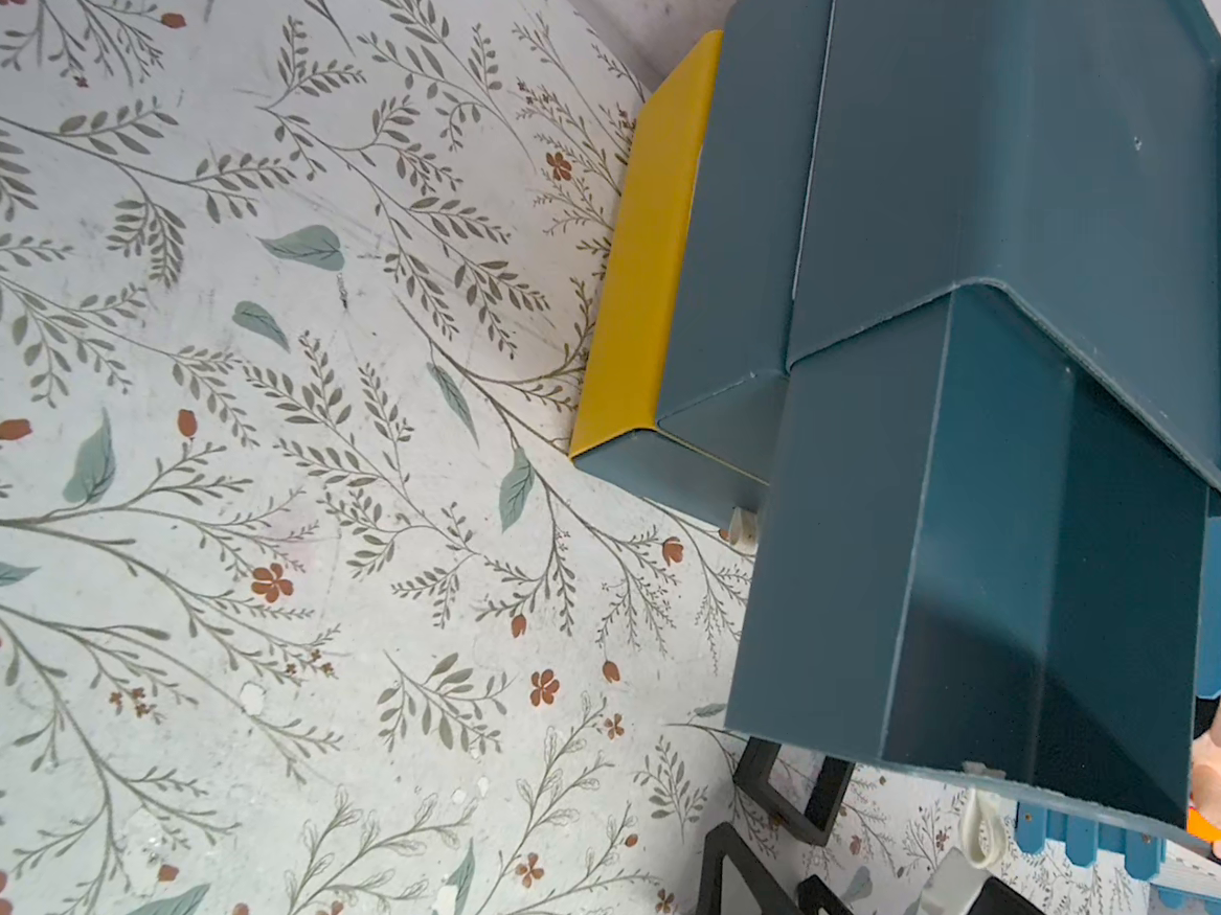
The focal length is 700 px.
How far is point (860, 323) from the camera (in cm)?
21.1
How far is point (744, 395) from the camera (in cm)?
26.0
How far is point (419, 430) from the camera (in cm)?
31.1
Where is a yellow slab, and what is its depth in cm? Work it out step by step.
Pixel: (648, 248)
Edge pixels: (612, 440), (690, 51)
Apparent size = √((690 − 612)² + (440 − 51)²) = 397 px
Real size ≈ 19.5 cm
Depth = focal length × real size ÷ apparent size = 700 × 19.5 ÷ 397 = 34.4 cm
